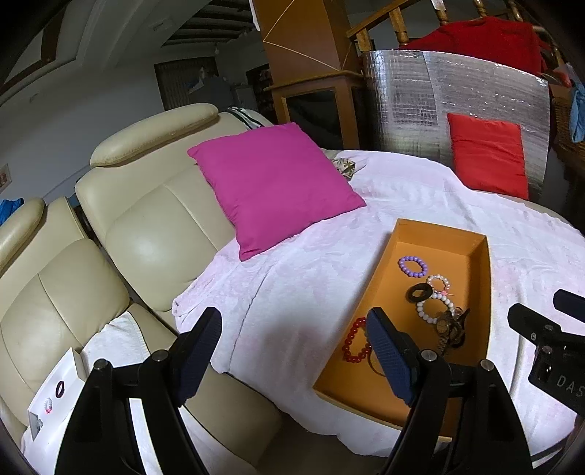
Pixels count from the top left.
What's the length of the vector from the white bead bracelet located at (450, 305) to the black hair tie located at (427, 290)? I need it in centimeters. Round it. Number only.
5
